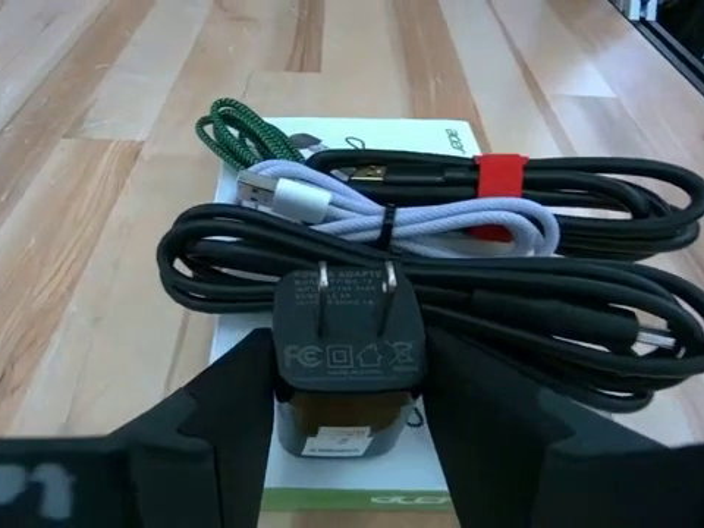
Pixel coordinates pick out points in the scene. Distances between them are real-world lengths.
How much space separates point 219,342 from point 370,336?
62 millimetres

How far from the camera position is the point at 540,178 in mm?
164

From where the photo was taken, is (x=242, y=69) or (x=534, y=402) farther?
(x=242, y=69)

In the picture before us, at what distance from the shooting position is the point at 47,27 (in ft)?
1.046

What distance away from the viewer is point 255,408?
76mm

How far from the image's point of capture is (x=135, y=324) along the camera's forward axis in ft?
0.529

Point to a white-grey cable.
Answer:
[426, 220]

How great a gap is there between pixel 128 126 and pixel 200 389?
0.215 m

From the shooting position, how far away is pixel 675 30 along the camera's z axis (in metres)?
0.489

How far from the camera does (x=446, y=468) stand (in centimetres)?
9.0

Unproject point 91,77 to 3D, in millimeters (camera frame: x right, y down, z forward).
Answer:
(-159, -114, 276)

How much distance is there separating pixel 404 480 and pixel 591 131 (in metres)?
0.229

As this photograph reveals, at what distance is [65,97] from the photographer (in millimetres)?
258

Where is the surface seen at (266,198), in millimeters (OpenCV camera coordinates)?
(-27, -20, 147)

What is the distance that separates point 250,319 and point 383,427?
0.058m

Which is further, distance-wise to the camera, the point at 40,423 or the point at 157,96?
the point at 157,96

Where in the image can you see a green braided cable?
[241, 140]

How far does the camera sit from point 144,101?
260mm

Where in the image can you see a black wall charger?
[342,360]

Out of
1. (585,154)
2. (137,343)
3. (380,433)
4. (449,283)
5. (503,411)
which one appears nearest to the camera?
(503,411)
